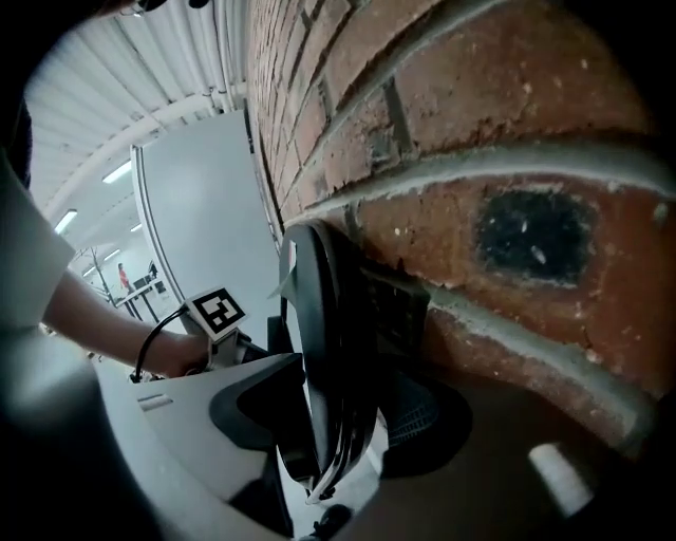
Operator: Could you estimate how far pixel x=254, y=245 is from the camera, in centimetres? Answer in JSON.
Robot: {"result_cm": 64.7}
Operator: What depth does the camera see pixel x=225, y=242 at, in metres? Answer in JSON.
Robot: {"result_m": 0.589}
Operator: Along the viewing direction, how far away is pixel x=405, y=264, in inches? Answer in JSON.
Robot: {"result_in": 3.0}
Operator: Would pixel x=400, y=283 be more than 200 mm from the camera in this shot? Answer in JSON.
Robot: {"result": false}
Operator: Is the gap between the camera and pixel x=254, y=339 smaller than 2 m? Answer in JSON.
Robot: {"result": true}
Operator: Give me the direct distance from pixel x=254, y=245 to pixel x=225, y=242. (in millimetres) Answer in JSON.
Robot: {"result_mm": 125}
